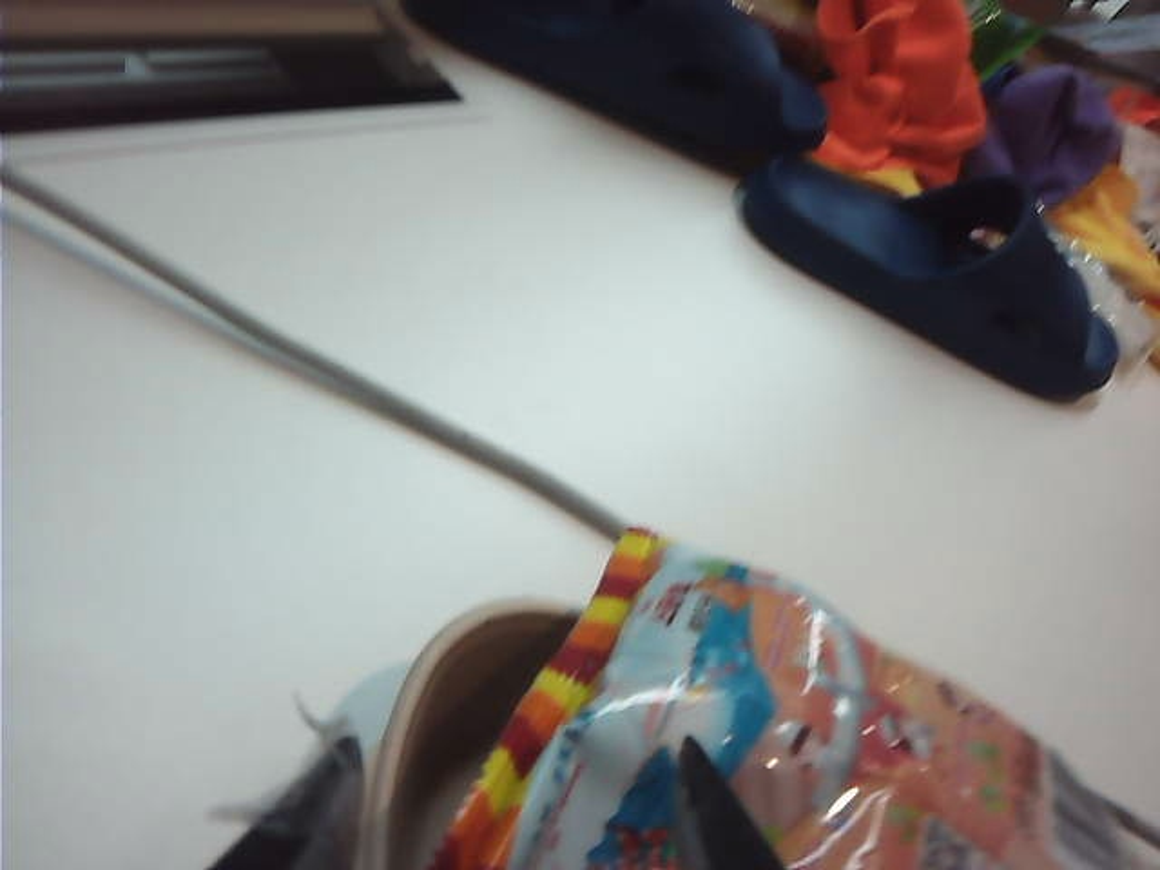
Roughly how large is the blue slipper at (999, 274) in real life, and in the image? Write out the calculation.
Physical span ≈ 25.3 cm
Edge pixels: (788, 158), (1113, 337)
Apparent span = √((1113 − 788)² + (337 − 158)²) = 371 px
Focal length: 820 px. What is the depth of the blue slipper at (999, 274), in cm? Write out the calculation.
Distance from the camera = focal length × physical span / apparent span = 820 × 25.3 / 371 = 55.9 cm
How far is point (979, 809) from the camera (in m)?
0.17
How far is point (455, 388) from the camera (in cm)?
33.1
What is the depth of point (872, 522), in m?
0.39
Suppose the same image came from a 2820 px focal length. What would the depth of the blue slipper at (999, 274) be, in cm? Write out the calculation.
Distance from the camera = focal length × physical span / apparent span = 2820 × 25.3 / 371 = 192.3 cm
